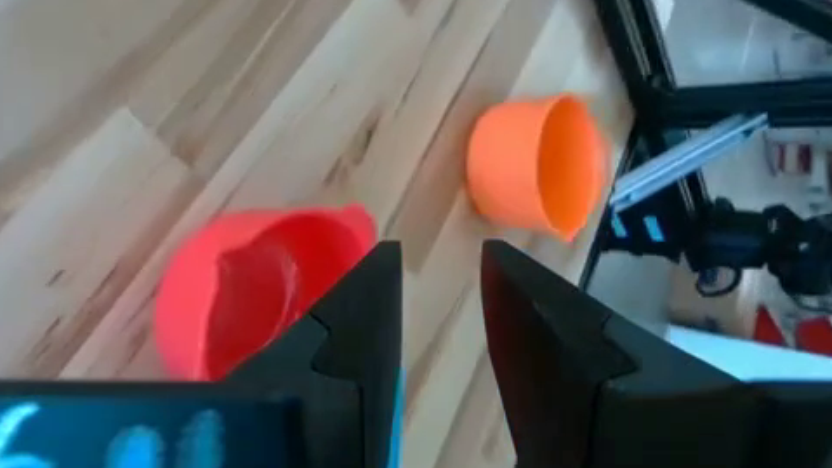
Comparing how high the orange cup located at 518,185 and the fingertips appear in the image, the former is higher.
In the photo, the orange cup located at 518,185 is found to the right of the gripper.
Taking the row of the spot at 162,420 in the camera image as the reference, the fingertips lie above it.
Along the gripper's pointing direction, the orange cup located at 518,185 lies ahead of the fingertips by 20.3 cm.
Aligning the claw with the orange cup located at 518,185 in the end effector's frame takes 5.9 cm right and 6.2 cm down.
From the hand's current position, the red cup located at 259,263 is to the left.
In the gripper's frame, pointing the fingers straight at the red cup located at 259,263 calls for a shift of 6.8 cm left and 6.1 cm down.
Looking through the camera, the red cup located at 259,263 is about 23.5 cm away.
